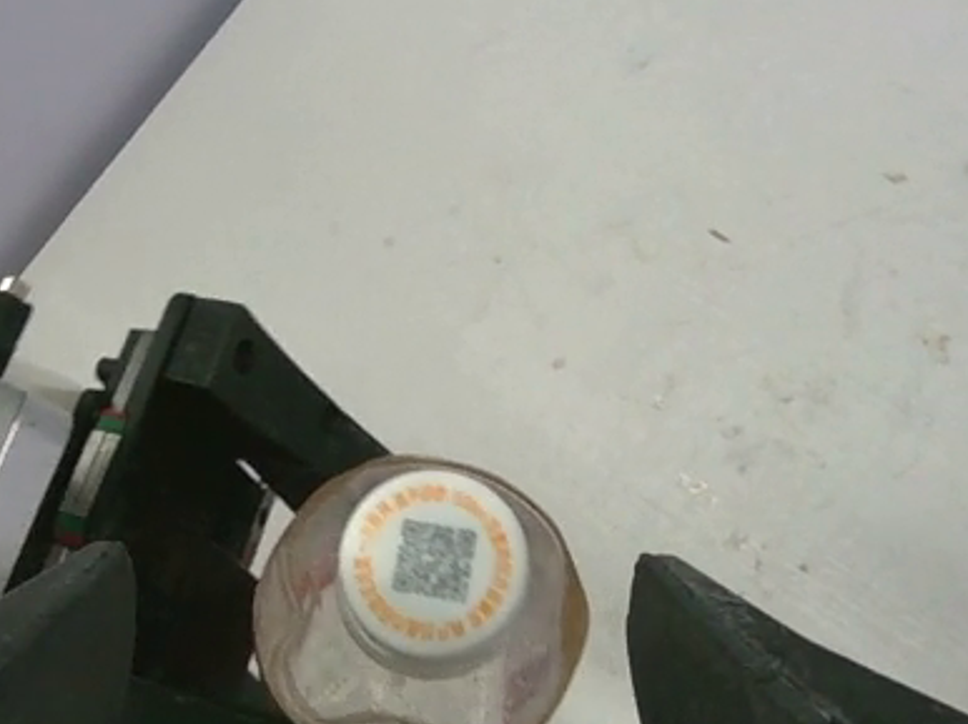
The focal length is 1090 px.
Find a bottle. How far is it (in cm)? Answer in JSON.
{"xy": [417, 607], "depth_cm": 16.5}
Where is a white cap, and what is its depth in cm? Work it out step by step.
Location: (432, 542)
Edge pixels: (433, 469), (433, 665)
Size in the image = 665 - 469 = 196 px
Physical size ~ 3.0 cm
Depth = focal length * physical size / size in the image = 1090 * 3.0 / 196 = 16.7 cm
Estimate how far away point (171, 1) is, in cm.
75.5
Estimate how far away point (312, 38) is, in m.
0.739
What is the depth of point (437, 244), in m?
0.652
